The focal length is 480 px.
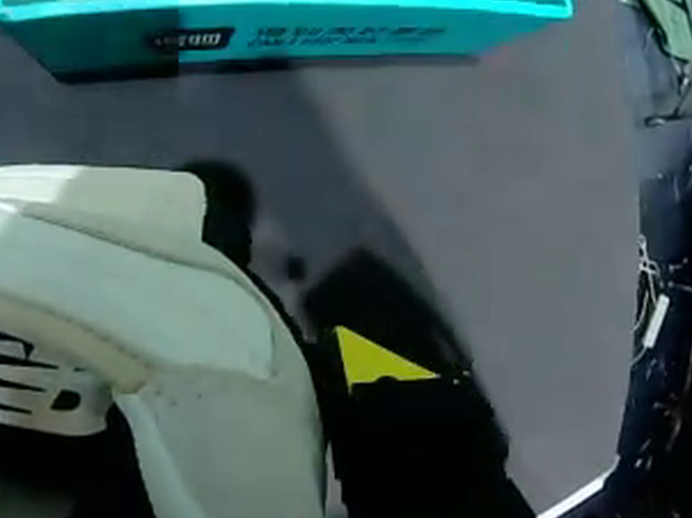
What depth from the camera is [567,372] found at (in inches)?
21.36

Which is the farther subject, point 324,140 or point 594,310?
point 594,310

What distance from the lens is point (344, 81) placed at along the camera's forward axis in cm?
38.0

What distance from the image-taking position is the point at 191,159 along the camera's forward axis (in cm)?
34.9

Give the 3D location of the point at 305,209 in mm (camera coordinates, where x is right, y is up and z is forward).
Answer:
(-32, 40, 387)

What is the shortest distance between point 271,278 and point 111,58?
208mm

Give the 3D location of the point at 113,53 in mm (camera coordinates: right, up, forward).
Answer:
(-152, 130, 270)

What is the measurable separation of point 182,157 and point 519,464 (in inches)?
20.41

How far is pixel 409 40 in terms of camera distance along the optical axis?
1.078 ft

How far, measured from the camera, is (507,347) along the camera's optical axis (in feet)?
1.619

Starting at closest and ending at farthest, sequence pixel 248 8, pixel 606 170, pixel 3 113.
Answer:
1. pixel 248 8
2. pixel 3 113
3. pixel 606 170

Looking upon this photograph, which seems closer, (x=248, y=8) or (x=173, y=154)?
(x=248, y=8)

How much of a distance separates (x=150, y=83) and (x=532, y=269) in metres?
0.406

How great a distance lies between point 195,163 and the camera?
351mm

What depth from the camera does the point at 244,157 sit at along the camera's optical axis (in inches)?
14.26

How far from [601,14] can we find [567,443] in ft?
1.789

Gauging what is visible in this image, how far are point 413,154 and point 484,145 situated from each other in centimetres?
7.9

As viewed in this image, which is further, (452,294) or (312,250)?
(452,294)

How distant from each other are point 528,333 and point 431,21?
35.2cm

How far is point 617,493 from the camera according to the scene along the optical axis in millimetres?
2019

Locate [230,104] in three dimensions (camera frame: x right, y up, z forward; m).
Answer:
(-0.089, 0.117, 0.351)

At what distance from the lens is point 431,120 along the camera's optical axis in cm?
41.4

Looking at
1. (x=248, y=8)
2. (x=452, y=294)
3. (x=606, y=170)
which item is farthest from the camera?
(x=606, y=170)
